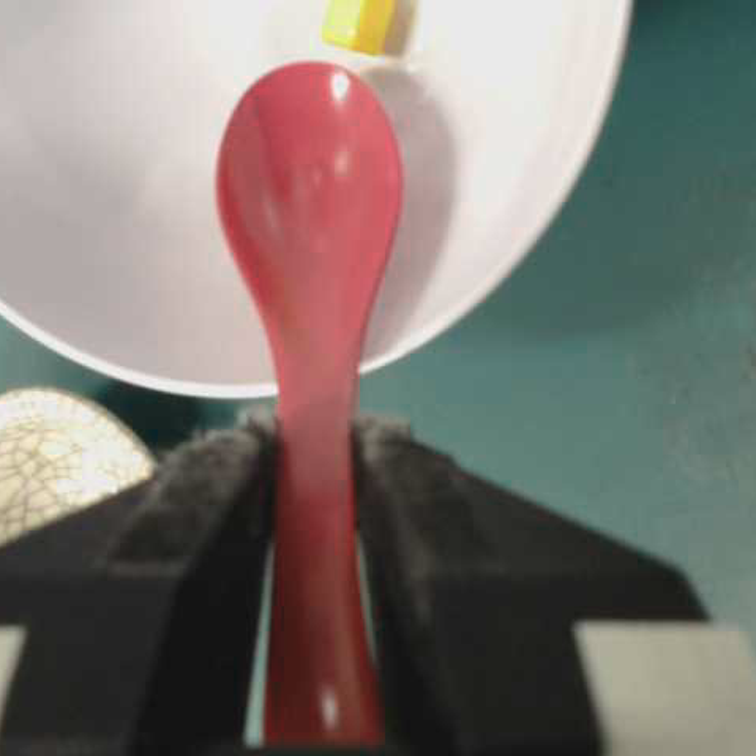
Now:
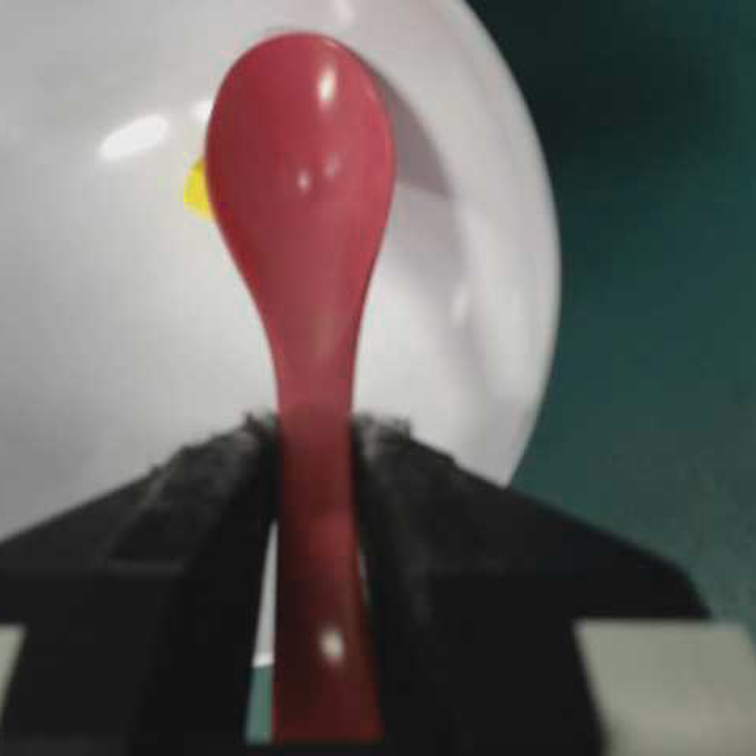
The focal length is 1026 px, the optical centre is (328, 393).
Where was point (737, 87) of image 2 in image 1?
out of view
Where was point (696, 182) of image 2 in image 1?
out of view
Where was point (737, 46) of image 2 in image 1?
out of view
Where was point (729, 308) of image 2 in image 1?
out of view
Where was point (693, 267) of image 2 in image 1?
out of view
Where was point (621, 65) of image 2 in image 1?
out of view
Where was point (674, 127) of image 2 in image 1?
out of view
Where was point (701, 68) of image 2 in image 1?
out of view
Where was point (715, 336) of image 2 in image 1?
out of view
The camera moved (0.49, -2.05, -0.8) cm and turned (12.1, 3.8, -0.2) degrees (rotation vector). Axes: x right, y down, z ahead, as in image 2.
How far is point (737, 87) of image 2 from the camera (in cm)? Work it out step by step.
In image 1: out of view, so can't triangulate
Depth ≈ 22.1 cm
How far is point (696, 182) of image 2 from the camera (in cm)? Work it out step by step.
In image 1: out of view, so can't triangulate
Depth ≈ 22.7 cm
